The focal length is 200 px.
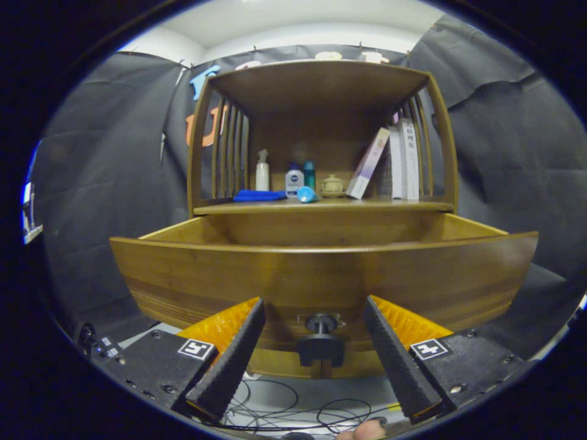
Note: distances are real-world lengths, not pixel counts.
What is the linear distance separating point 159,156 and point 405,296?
1.318m

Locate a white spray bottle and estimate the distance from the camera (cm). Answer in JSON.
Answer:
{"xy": [263, 171], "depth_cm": 63.0}

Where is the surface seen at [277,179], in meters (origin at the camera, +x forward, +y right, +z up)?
(0.679, -0.059, 0.161)

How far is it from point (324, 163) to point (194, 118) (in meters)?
0.457

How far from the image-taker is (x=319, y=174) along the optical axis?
0.657 m

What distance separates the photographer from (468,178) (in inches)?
25.65

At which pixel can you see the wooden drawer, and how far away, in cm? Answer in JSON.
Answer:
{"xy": [318, 272], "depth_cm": 13.1}

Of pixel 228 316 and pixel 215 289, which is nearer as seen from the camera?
pixel 228 316

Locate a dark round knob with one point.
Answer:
(321, 342)

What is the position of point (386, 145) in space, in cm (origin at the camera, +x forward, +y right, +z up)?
(48.6, 26.3, 25.3)

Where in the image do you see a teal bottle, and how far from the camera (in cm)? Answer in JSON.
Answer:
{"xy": [309, 174], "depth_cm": 63.5}

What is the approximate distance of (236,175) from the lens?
59.0 centimetres

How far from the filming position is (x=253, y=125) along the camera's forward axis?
648 millimetres

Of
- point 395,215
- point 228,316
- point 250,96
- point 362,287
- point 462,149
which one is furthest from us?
point 462,149

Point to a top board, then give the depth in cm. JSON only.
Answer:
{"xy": [318, 82], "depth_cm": 40.1}

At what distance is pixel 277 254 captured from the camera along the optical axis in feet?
0.435

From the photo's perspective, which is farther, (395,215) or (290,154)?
(290,154)

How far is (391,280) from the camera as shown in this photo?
0.407 feet

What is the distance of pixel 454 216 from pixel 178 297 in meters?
0.440

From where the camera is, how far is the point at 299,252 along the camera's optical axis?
0.130 meters

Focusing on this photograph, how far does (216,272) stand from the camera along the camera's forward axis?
0.472ft

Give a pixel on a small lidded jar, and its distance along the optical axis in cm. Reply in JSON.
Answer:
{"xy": [332, 186], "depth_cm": 57.8}

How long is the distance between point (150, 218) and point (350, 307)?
116.7 cm
